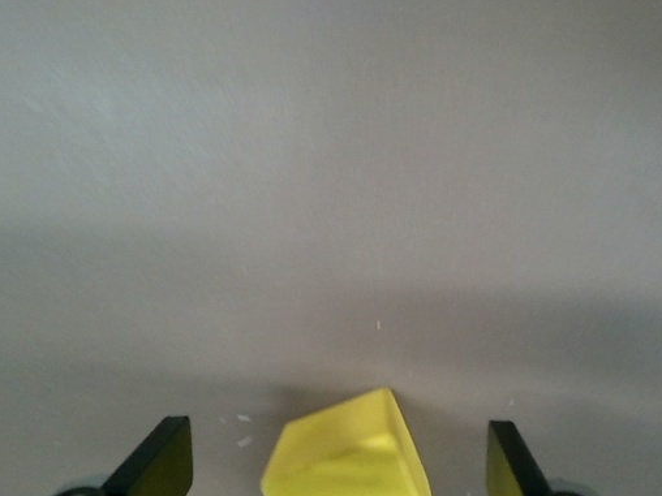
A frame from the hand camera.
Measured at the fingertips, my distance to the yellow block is 2.8 centimetres.
